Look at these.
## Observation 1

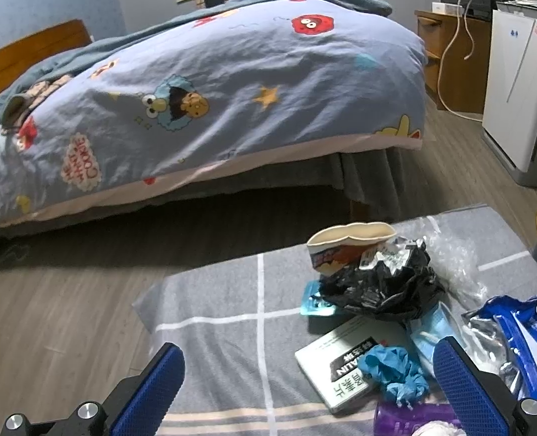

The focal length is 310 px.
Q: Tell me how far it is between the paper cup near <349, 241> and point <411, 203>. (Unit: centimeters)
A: 56.2 centimetres
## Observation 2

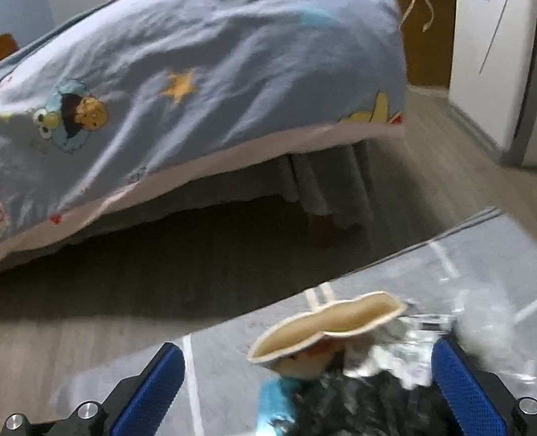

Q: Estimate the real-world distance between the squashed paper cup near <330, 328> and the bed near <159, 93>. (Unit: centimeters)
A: 34.8 centimetres
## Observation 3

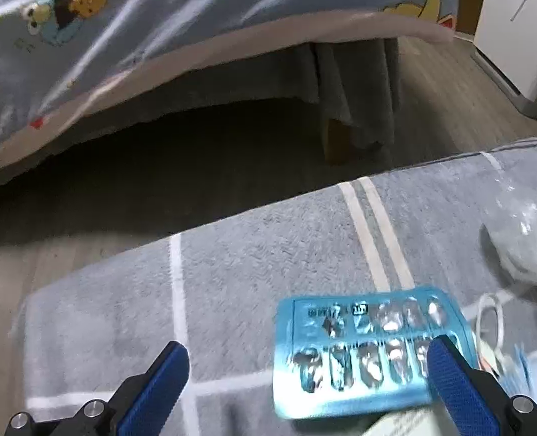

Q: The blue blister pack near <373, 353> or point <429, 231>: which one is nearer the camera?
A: The blue blister pack near <373, 353>
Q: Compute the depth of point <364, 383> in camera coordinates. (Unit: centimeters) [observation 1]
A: 23.9 centimetres
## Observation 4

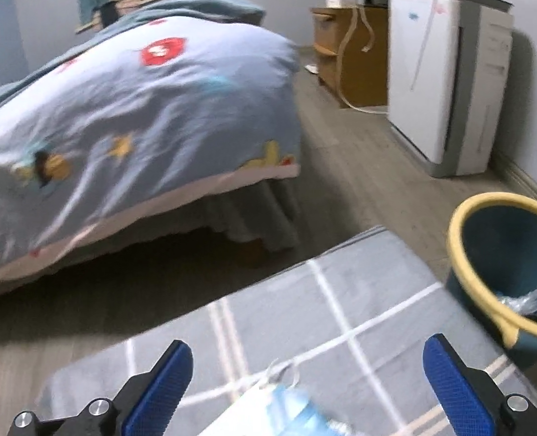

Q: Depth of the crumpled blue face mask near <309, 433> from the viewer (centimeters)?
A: 19.4 centimetres
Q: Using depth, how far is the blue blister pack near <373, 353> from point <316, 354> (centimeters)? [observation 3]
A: 2.6 centimetres
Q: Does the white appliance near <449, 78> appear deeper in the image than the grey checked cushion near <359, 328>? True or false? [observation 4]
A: True
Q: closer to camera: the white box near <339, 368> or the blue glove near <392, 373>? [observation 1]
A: The blue glove
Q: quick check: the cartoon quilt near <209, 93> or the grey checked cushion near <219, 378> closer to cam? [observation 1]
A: The grey checked cushion
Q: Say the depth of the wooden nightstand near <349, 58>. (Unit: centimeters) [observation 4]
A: 120.0 centimetres
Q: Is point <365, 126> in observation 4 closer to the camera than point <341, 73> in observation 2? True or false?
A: False
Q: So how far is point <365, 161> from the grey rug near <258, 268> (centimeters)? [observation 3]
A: 41.6 centimetres
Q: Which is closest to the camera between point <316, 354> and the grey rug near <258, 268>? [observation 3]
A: Point <316, 354>
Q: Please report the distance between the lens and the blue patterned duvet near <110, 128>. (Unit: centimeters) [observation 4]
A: 44.0 centimetres
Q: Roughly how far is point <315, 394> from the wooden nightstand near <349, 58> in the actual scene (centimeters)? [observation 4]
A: 132.7 centimetres
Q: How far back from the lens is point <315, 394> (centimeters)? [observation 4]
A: 25.4 centimetres
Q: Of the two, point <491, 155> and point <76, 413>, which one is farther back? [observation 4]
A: Point <491, 155>
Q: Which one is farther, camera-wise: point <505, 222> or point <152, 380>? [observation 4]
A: Point <505, 222>
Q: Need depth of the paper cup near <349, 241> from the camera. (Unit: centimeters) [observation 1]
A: 31.9 centimetres
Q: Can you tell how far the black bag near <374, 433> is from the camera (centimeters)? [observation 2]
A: 11.5 centimetres
